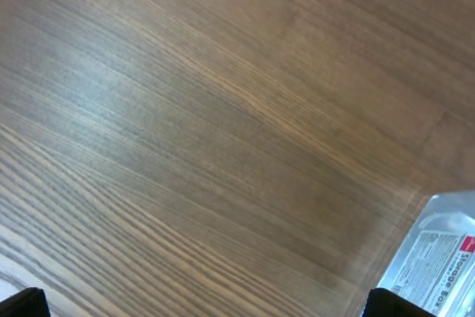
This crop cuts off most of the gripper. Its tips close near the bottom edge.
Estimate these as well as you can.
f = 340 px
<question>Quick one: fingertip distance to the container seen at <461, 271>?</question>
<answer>About 20.6 centimeters from the container seen at <461, 271>.</answer>
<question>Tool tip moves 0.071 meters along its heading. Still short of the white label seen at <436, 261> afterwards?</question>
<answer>yes</answer>
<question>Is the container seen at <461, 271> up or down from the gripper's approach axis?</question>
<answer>In the tool frame, pointing straight at the container seen at <461, 271> requires the gripper to move down.</answer>
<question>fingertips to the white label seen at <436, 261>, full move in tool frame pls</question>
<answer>Shift 16.7 centimeters to the right, 8.5 centimeters down and 12.4 centimeters forward.</answer>
